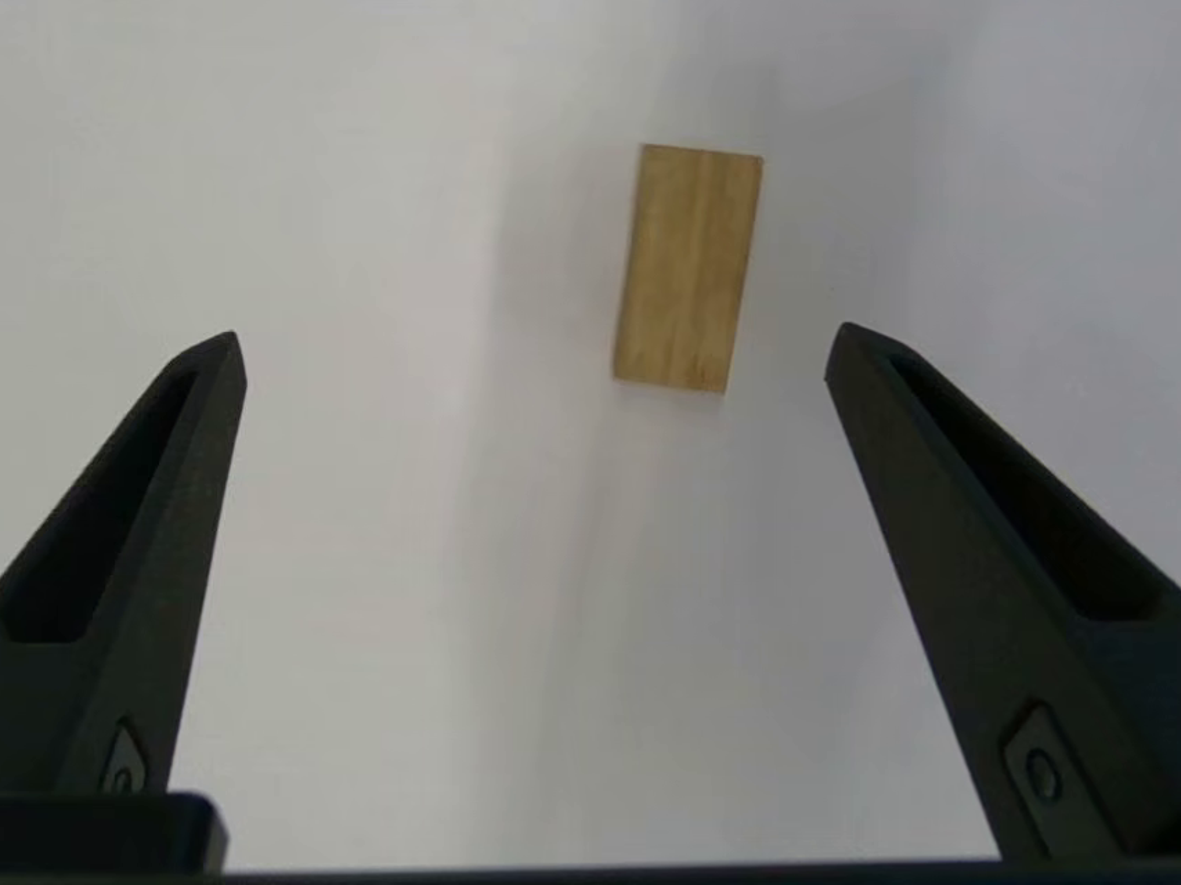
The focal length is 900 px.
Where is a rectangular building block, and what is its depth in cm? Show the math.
Position in the image: (699, 184)
Endpoints: (671, 386), (703, 151)
Span in the image = √((703 - 671)² + (386 - 151)²) = 237 px
Real span ≈ 5.7 cm
Distance = focal length · real span / span in the image = 900 · 5.7 / 237 = 21.6 cm
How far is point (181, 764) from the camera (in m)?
0.319
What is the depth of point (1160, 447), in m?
0.239
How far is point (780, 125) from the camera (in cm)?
23.4
